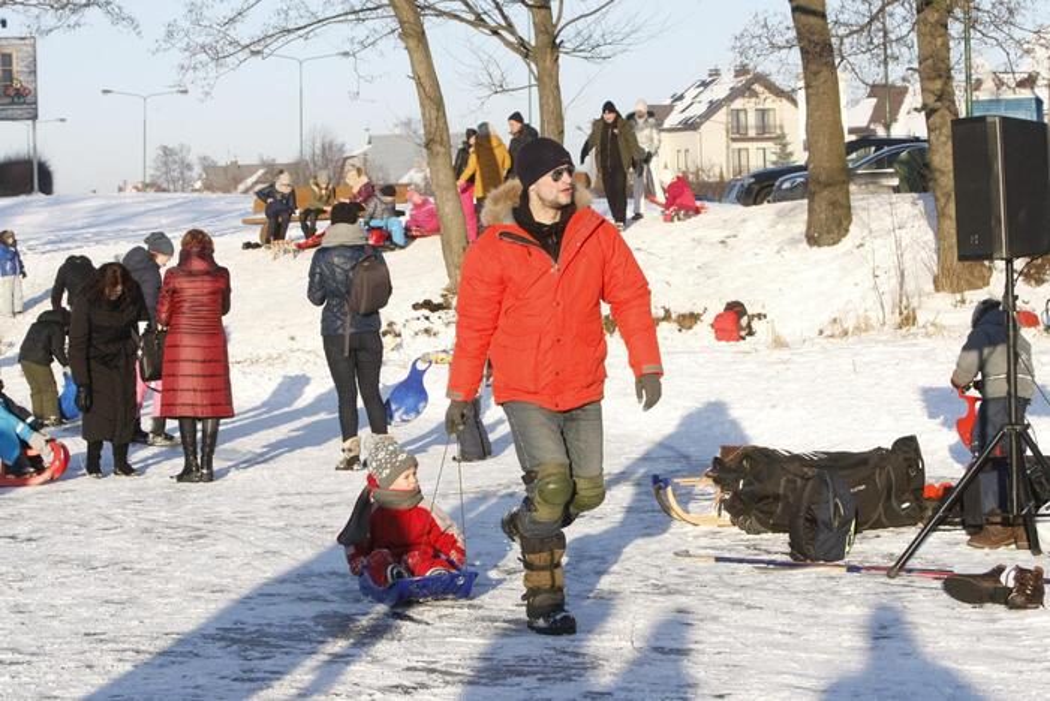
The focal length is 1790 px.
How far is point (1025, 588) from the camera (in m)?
7.45
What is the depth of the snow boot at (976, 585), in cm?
763.3
